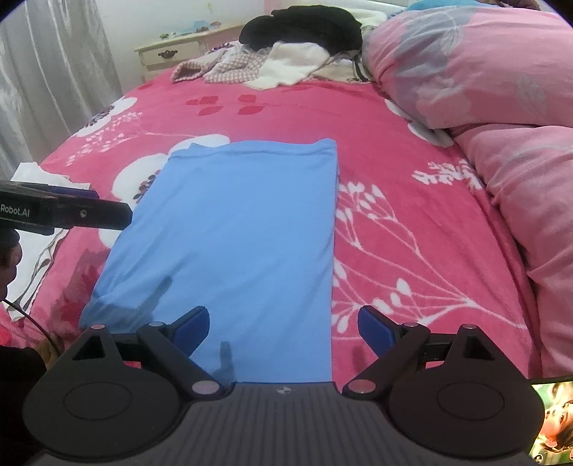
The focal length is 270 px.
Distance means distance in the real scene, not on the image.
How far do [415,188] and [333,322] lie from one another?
19.8 cm

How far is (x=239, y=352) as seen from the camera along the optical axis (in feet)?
0.633

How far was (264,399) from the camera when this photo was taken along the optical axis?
52mm

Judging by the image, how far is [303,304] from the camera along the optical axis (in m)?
0.212

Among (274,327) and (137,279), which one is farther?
(137,279)

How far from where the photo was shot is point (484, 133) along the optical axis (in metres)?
0.251

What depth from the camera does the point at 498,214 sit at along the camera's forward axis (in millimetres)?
242

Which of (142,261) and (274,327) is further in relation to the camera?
(142,261)

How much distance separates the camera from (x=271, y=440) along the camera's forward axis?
0.131 feet

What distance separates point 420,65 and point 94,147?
2.035 feet

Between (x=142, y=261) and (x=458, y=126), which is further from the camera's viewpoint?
(x=458, y=126)

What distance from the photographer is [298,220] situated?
25.7cm

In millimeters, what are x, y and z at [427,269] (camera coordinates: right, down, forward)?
(135, 21, 230)

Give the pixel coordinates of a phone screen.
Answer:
(553, 422)

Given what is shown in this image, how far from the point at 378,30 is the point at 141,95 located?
2.042 feet

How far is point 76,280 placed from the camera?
25.2 centimetres

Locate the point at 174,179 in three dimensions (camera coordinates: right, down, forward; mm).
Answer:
(-144, -89, 323)

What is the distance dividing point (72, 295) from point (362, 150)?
42.4cm
